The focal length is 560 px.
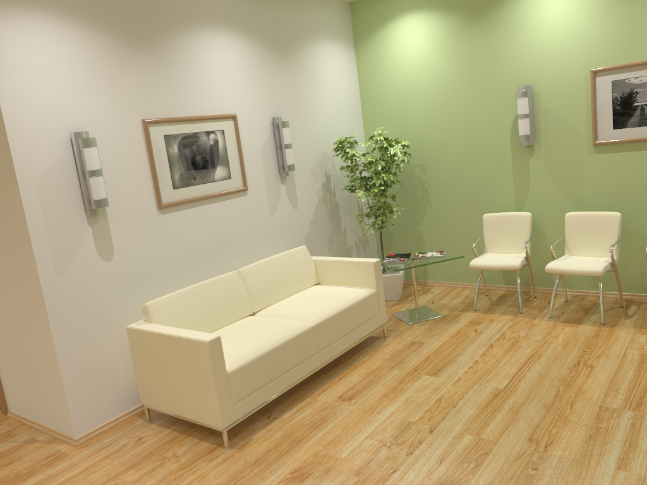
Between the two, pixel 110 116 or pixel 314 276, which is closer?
pixel 110 116

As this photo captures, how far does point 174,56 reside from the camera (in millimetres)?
4507

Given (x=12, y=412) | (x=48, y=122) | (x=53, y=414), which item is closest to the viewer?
(x=48, y=122)

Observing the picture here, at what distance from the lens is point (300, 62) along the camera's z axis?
576 cm

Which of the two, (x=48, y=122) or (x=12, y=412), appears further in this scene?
(x=12, y=412)

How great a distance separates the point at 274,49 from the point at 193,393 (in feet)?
11.1

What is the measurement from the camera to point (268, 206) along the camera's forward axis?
541 centimetres

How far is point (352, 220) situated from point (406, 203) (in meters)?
0.67

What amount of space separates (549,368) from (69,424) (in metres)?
3.47

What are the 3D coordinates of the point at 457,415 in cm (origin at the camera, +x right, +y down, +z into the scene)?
(88, 113, 366)

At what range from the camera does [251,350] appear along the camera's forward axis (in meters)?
3.84

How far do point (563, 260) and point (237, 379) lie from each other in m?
3.22

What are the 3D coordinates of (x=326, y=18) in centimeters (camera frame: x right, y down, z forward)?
(4, -244, 611)

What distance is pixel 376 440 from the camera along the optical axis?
348 centimetres

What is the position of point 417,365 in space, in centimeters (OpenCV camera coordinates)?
(75, 99, 448)

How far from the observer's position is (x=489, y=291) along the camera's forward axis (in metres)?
6.13

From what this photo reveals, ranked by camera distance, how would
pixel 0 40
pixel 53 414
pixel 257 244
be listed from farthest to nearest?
pixel 257 244 > pixel 53 414 > pixel 0 40

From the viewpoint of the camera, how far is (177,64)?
4.54m

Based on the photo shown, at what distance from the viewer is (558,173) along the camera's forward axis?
5514 mm

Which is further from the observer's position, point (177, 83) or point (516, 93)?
point (516, 93)

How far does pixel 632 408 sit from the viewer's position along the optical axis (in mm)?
3475

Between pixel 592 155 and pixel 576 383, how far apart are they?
95.3 inches

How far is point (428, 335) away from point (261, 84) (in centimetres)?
281
